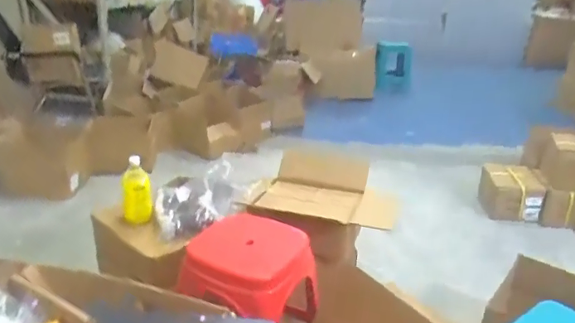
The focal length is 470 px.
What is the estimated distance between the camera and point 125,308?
1.034 metres

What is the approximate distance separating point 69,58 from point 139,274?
1.628m

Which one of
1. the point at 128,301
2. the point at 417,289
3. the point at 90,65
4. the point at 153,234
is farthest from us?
the point at 90,65

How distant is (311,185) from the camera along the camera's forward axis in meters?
1.639

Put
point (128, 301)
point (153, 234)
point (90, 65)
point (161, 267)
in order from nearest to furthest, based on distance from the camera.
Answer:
point (128, 301), point (161, 267), point (153, 234), point (90, 65)

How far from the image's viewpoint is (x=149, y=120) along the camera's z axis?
2683 millimetres

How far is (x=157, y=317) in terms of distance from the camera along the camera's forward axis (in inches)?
39.63

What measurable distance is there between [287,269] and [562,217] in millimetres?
1475

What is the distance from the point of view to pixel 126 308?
40.66 inches

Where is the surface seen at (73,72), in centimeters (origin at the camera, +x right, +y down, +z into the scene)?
(-114.1, -47.5, 249.0)

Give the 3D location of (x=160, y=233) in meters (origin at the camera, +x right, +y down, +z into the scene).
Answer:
(-0.358, 0.202, 1.316)

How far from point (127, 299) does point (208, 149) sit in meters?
1.589

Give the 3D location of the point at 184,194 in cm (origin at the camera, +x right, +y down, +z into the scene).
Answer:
(-31.4, 10.0, 142.4)

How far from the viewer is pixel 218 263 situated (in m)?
1.267

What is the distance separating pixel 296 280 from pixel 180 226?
1.185 feet

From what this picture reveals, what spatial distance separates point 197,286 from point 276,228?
0.261 metres

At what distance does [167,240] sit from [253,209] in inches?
9.95

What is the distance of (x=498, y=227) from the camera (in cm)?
195.3

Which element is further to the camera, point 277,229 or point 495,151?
point 495,151

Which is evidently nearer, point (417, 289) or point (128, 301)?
point (128, 301)

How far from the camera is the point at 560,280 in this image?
4.302 ft

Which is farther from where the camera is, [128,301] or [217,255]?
[217,255]

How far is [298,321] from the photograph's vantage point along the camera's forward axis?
130.7 centimetres
